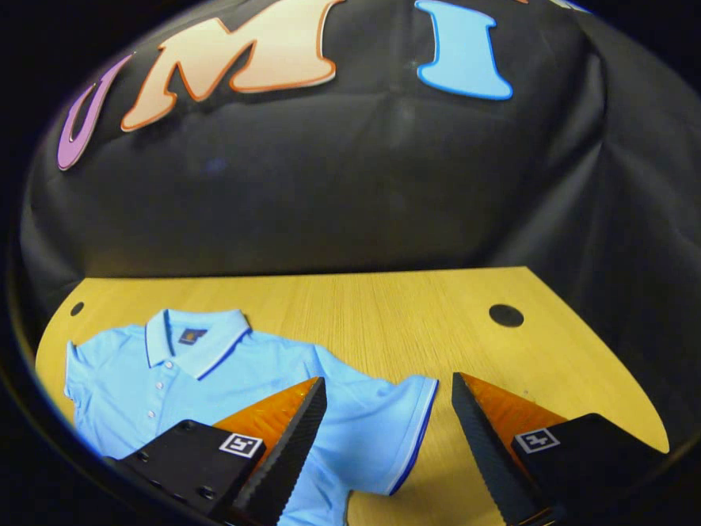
[request] please estimate depth for the wooden table at (374, 312)
[reply] 33.0 cm
[request] depth check: the surface at (481, 291) vs the sleeve at (398, 431), which is farther
[reply] the surface at (481, 291)
[request] For the log: distance between the sleeve at (398, 431) and the wooden table at (374, 312)?
[reply] 18.3 cm
[request] From the camera, how far is the surface at (427, 407)?
[reply] 18.6 cm
[request] how much farther is the surface at (551, 203) compared to the surface at (287, 451)
[reply] 31.9 cm
